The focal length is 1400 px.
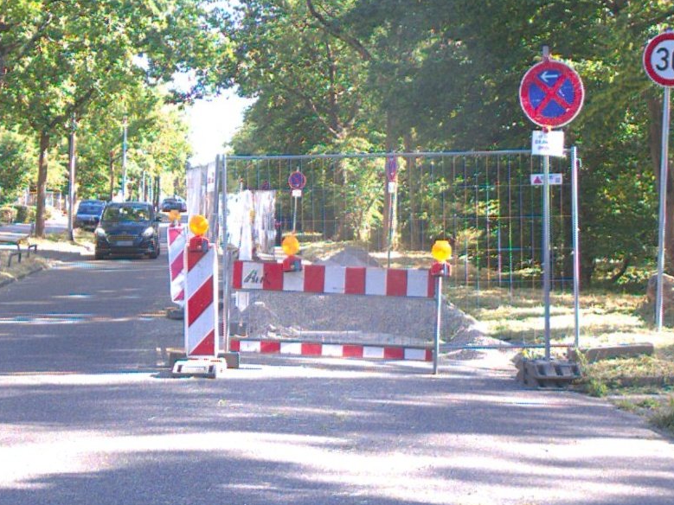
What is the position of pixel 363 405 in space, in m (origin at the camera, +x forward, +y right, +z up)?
(11.23, 0.21, -1.16)

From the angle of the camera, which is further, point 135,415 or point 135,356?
point 135,356

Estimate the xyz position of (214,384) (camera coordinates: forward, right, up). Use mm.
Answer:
(12283, -1078, -1105)

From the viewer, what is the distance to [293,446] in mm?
9102

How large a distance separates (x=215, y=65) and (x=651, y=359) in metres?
36.9

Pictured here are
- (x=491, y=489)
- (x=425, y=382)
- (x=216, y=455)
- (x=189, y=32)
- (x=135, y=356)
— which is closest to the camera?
(x=491, y=489)

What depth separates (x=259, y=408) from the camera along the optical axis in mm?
10825

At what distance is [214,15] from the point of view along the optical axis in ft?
169

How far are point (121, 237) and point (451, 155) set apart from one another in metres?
15.7

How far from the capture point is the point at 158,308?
21.4 meters

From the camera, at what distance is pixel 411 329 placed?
1808 centimetres

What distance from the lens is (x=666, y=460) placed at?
30.1 ft

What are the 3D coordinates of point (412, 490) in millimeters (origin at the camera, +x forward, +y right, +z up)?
(7792, 407, -1245)

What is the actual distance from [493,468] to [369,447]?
0.93m

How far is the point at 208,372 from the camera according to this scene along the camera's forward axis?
42.1 feet

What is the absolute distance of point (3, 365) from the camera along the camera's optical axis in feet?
45.4

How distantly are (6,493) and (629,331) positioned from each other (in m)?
9.45

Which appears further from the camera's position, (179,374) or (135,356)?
(135,356)

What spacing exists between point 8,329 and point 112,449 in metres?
9.43

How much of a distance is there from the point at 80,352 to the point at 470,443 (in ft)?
21.8

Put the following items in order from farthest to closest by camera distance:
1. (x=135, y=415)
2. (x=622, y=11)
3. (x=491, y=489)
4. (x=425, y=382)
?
(x=622, y=11), (x=425, y=382), (x=135, y=415), (x=491, y=489)

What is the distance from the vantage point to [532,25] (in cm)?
2506
